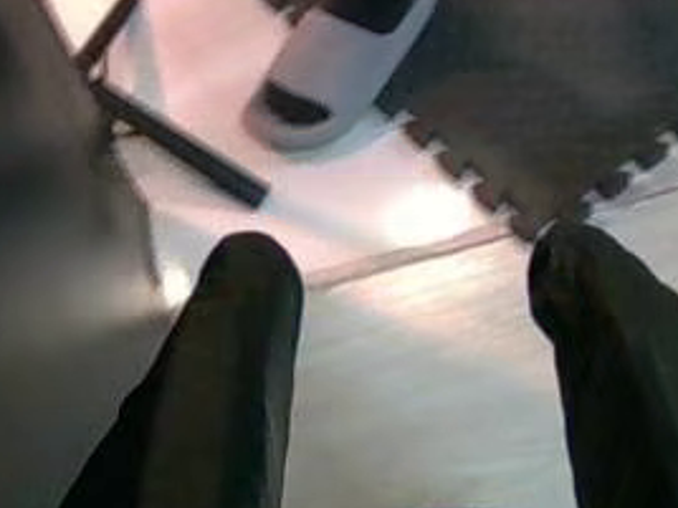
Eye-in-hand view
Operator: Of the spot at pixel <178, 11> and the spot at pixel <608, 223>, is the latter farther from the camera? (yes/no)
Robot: no
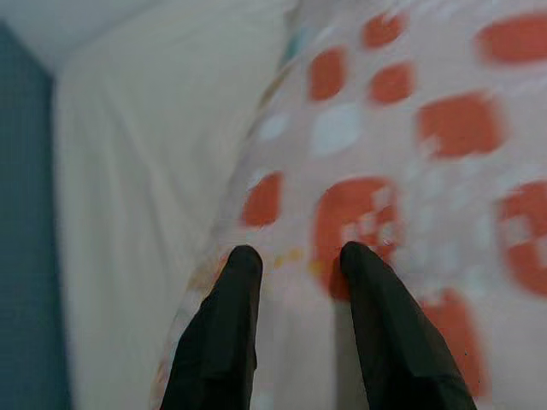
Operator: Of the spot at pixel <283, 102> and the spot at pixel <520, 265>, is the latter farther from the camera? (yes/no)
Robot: no
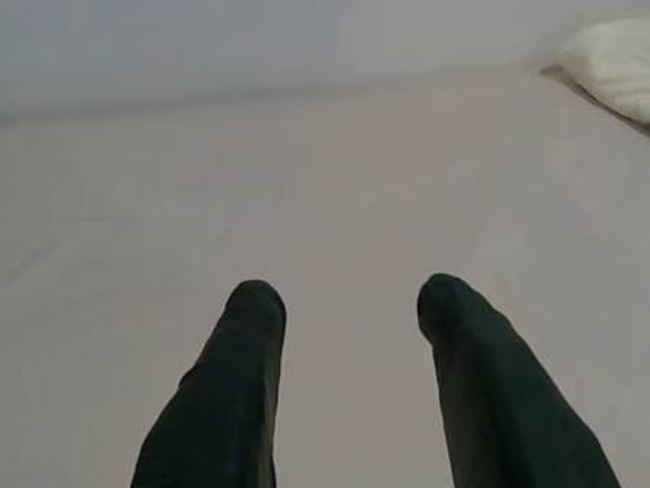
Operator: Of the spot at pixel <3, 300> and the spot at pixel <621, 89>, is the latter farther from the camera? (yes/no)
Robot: yes
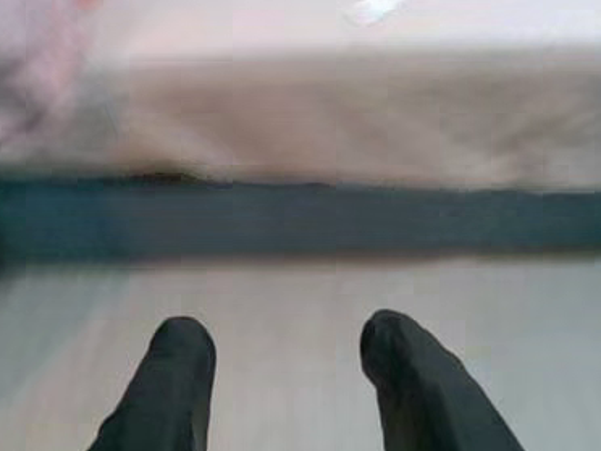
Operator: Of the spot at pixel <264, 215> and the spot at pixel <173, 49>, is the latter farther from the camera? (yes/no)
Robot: no
